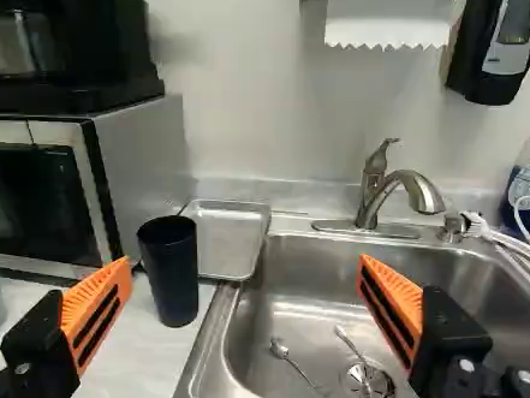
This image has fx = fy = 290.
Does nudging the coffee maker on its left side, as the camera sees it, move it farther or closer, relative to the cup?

closer

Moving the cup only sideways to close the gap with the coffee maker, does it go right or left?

left

